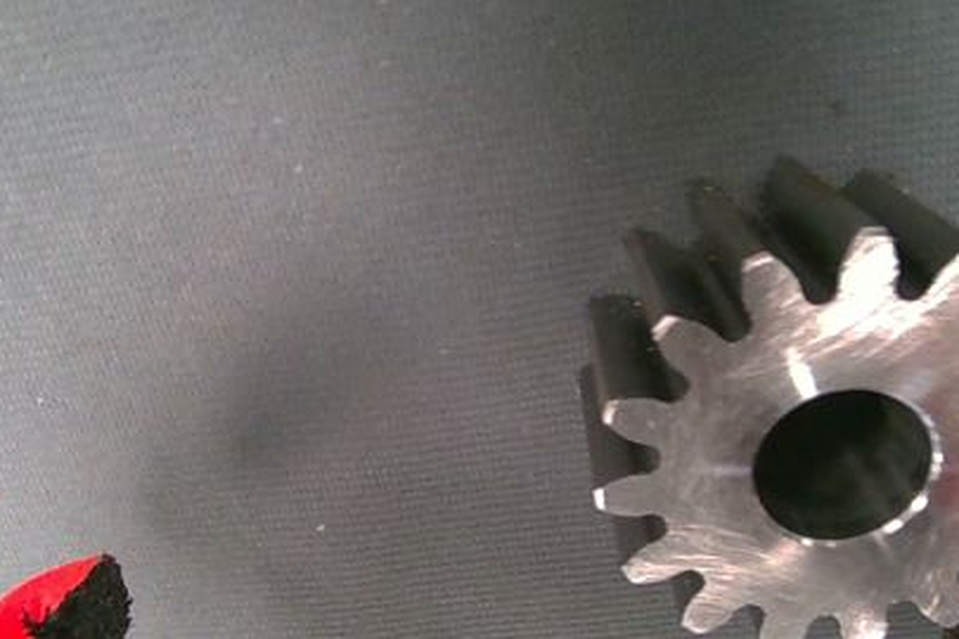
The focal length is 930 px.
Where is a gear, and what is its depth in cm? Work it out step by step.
Pixel: (851, 436)
Edges: (685, 624), (949, 228)
Size in the image = sqrt((949 - 685)^2 + (624 - 228)^2) = 476 px
True size: about 4.0 cm
Depth = focal length * true size / size in the image = 930 * 4.0 / 476 = 7.8 cm
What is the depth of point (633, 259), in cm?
8.8
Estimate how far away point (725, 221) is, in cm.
8.1
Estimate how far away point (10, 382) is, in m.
0.10
